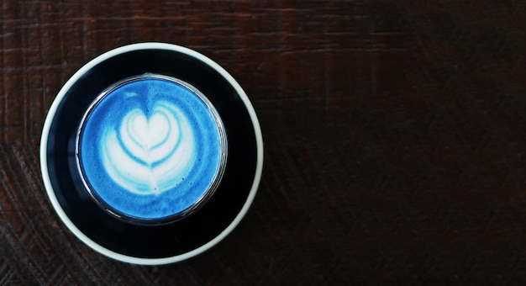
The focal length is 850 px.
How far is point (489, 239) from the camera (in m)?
0.563
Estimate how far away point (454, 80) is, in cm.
56.3
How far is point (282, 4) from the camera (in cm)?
55.4
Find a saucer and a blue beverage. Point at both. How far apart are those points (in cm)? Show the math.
Saucer: pixel (163, 233), depth ≈ 52.0 cm
Blue beverage: pixel (151, 149), depth ≈ 51.7 cm
Difference in the image plane ≈ 5.2 cm
Depth difference = 52.0 - 51.7 = 0.3 cm
Distance = √(difference in the image plane² + depth difference²) = √(5.2² + 0.3²) = 5.2 cm
